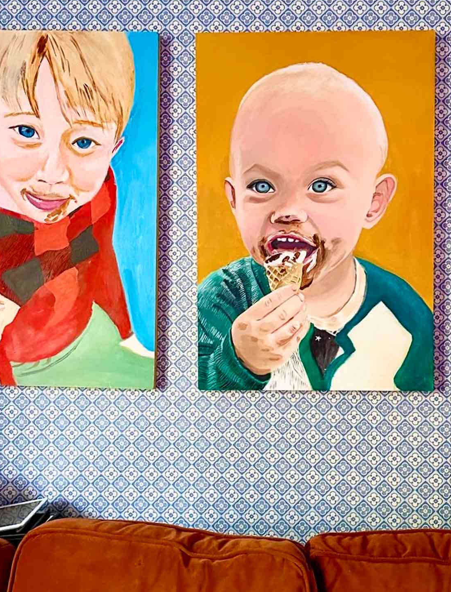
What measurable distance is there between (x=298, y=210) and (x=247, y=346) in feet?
1.26

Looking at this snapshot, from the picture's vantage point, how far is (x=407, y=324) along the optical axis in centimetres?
199

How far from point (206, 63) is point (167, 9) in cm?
19

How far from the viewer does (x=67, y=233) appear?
2.07 m

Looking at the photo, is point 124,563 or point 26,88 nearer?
point 124,563

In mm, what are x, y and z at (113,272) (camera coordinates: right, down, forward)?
(-302, -61, 2052)

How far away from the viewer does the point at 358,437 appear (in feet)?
6.57

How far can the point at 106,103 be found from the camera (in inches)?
81.7

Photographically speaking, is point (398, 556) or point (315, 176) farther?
point (315, 176)

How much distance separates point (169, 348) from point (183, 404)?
0.16 m

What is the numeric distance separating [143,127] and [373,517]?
1.22 meters

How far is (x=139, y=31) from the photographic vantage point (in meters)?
2.09

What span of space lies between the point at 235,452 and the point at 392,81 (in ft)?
3.49

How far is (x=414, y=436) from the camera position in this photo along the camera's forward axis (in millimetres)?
1989

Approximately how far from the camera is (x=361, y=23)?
205cm

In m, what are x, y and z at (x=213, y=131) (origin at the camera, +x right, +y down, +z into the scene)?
(-0.03, -0.43, 2.06)

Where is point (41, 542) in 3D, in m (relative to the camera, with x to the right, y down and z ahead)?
(-0.41, 0.56, 1.67)

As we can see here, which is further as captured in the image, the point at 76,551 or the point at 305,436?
the point at 305,436

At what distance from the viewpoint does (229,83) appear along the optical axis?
6.76 ft

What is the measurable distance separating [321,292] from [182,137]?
0.56 metres

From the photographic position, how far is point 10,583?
5.43 feet
